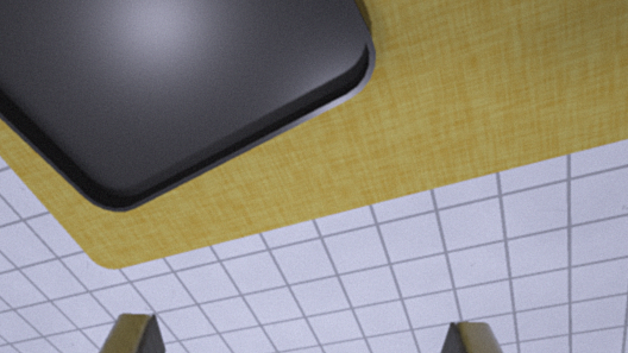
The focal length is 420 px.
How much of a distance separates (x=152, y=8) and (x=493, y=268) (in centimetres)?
24.7

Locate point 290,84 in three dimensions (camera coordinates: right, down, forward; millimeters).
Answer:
(-11, -45, 207)

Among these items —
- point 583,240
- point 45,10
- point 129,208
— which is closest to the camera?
point 45,10

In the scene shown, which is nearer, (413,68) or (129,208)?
(413,68)

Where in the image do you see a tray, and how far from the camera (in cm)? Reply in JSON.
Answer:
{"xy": [149, 64], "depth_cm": 20.2}

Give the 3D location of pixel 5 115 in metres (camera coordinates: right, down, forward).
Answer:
(-0.155, -0.031, 0.207)

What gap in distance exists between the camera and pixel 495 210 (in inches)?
9.95

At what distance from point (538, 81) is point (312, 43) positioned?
0.109m

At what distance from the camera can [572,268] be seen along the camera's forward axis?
277 millimetres

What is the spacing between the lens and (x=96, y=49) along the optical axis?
19.8cm

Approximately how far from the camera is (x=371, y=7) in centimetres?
19.0

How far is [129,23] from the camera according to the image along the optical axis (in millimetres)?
191

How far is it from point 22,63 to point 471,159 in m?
0.234

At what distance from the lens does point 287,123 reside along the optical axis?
0.685 ft

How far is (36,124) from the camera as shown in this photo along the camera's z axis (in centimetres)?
22.1

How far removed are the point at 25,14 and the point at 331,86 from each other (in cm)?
14.5

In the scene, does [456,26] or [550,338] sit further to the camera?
[550,338]

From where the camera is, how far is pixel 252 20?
7.49 inches
